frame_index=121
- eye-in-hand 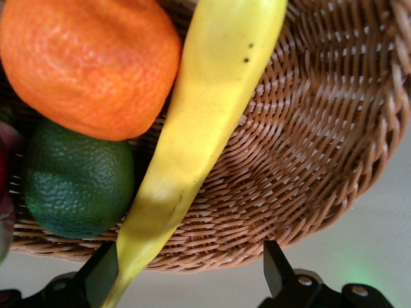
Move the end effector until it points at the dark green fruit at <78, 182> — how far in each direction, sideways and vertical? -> 57mm left and 48mm up
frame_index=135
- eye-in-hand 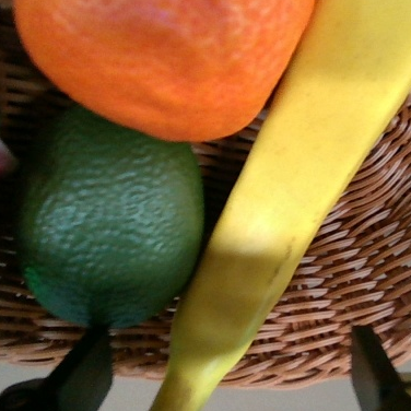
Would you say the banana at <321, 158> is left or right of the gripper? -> Right
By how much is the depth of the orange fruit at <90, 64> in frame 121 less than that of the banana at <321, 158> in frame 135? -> 44mm
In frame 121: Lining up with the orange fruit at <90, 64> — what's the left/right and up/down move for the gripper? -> 32mm left and 100mm up
